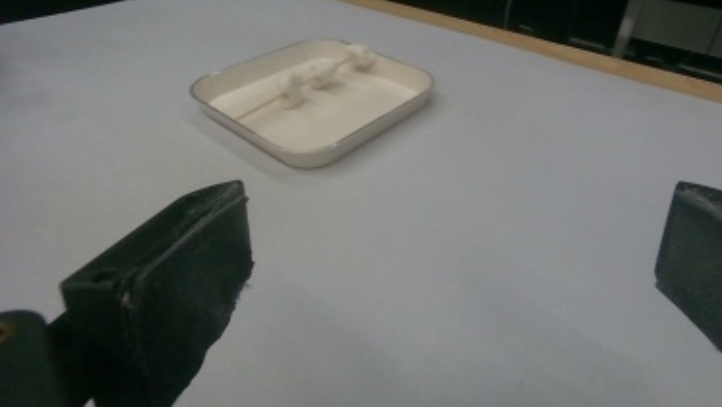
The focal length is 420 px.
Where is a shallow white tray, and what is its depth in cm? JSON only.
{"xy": [349, 111], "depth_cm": 33.1}
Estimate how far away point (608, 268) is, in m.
0.218
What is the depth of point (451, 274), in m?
0.214
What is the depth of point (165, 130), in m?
0.307
